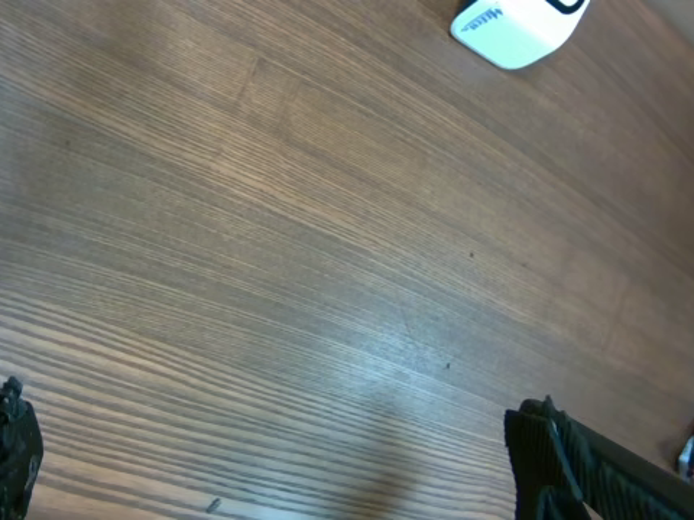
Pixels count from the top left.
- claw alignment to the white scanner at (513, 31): Right 19.6 centimetres, up 7.4 centimetres.
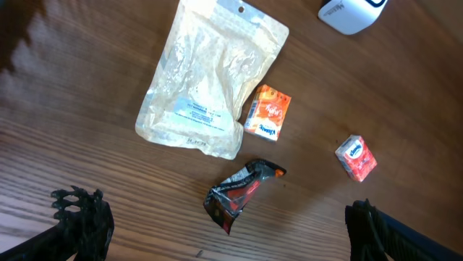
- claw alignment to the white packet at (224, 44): Left 1.1 centimetres, up 3.7 centimetres.
